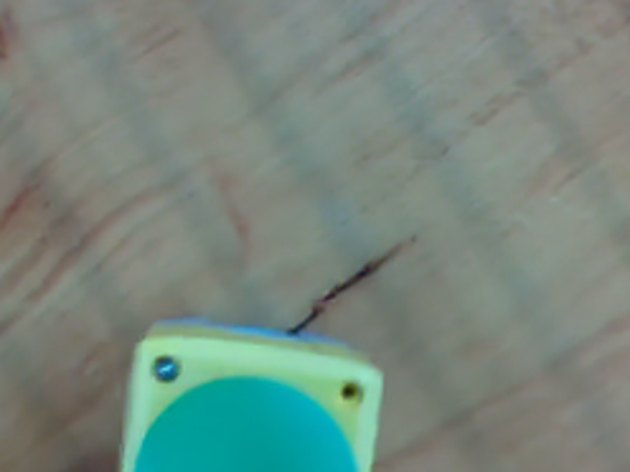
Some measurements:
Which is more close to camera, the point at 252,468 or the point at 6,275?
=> point at 252,468
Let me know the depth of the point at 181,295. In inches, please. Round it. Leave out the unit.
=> 15
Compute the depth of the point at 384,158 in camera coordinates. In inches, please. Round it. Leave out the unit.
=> 15
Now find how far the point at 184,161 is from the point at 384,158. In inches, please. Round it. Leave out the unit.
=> 3
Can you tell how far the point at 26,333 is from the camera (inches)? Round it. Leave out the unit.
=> 15
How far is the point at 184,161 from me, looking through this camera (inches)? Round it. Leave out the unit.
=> 15
